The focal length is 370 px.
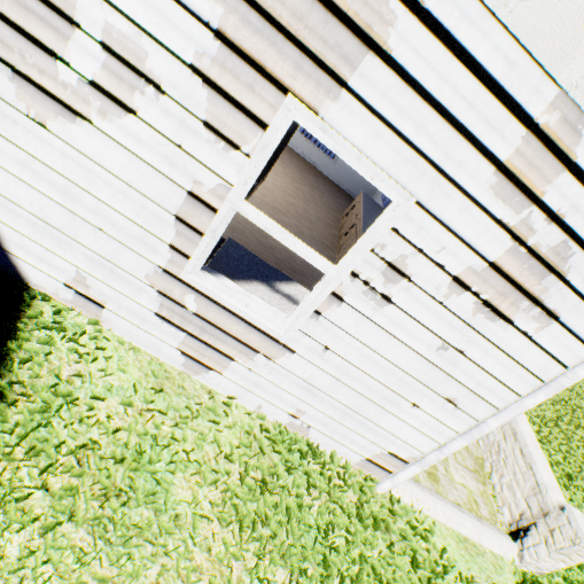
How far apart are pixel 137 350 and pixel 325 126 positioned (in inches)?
102

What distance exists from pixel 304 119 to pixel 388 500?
391 cm

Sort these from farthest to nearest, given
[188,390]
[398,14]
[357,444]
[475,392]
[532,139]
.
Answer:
[357,444]
[188,390]
[475,392]
[532,139]
[398,14]

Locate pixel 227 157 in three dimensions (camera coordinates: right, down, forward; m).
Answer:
(-0.42, -0.88, 2.52)

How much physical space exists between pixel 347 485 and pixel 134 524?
6.94 feet

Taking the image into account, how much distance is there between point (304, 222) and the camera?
827 cm

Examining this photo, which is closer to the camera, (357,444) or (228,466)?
(228,466)

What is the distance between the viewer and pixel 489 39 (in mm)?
1977

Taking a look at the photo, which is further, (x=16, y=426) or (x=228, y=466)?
(x=228, y=466)

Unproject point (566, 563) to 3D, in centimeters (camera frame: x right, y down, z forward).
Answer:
(341, 338, 421)

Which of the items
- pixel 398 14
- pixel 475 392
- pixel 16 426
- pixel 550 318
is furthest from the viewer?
pixel 475 392

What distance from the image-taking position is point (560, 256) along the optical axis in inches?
97.4

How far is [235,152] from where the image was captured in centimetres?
249

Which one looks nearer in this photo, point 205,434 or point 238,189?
point 238,189

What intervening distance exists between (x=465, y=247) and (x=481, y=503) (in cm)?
428

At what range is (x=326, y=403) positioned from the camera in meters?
3.55

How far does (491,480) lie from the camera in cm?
540

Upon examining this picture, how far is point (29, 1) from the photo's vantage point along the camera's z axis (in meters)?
2.26

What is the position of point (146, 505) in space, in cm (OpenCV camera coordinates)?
(-104, 155, 264)

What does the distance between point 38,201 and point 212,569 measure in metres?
3.01

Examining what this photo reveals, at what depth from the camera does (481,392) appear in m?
3.19

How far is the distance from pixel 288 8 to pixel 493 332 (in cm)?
260

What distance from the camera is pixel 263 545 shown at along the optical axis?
2.89 m
